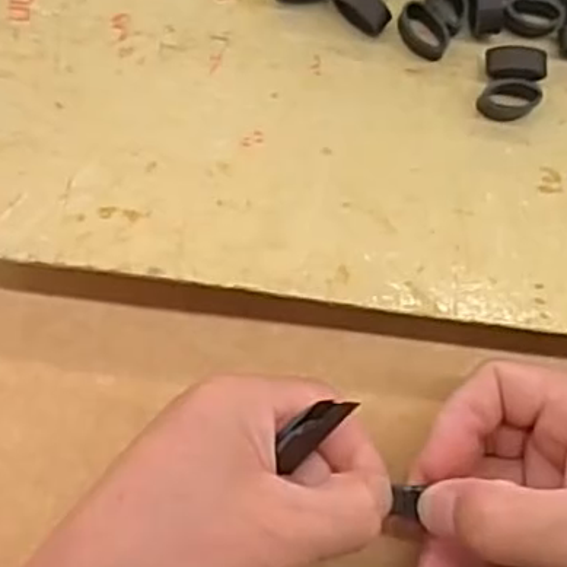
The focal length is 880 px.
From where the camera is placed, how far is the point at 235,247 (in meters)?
0.304

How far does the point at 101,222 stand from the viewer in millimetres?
300

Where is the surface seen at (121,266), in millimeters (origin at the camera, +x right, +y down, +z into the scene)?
(-55, -6, 297)

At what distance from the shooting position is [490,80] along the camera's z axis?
321mm

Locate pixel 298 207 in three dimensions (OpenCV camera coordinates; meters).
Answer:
(0.005, -0.027, 0.312)

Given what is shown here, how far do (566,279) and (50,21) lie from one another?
207 millimetres

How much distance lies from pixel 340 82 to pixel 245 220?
0.065m

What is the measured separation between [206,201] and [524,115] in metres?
0.121

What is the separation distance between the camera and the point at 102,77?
31.4 cm

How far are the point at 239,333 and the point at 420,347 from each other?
6.8 centimetres

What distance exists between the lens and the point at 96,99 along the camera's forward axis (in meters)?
0.313

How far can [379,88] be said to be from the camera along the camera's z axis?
32.5 centimetres

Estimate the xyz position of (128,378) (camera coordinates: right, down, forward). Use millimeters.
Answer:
(-56, 34, 323)

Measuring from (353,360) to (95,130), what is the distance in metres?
0.126

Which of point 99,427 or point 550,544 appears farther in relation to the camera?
point 99,427

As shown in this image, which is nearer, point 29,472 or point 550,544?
point 550,544

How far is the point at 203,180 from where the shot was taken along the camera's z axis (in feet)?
1.011

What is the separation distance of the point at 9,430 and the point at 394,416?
0.455 feet

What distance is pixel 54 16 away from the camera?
317 mm

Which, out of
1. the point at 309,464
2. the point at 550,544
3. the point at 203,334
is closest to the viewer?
the point at 550,544

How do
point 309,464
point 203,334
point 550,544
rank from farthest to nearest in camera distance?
point 203,334 > point 309,464 > point 550,544

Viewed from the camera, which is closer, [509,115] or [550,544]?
[550,544]

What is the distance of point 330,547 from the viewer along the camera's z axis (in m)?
0.254
